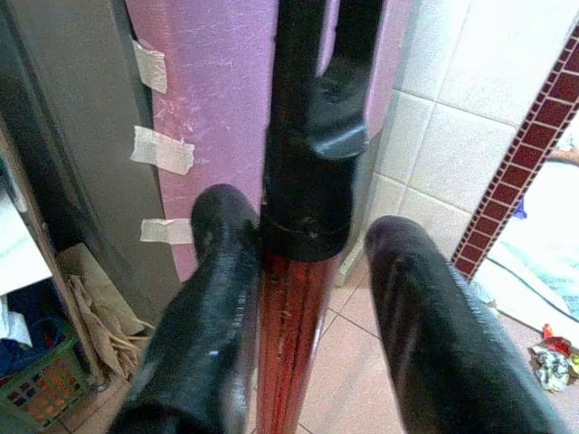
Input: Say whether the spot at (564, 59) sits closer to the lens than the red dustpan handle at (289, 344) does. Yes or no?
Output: no
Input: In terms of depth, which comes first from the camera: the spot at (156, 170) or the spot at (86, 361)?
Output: the spot at (156, 170)
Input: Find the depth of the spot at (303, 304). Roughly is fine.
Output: approx. 4 inches
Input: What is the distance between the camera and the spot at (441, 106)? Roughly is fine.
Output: approx. 33 inches
